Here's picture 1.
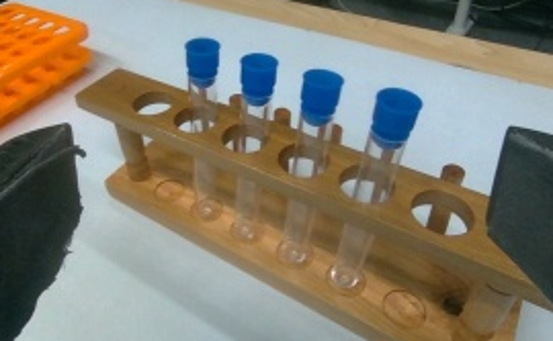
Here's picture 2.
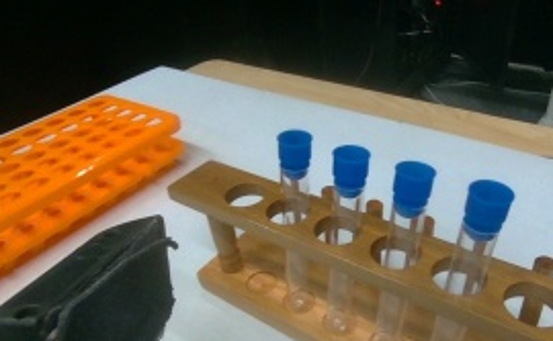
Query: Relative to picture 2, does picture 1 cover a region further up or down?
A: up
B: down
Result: B
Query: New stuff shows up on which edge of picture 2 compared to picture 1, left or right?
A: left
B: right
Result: A
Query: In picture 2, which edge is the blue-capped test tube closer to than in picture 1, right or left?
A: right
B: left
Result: A
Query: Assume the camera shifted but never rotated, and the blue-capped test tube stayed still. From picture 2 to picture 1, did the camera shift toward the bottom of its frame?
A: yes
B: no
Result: A
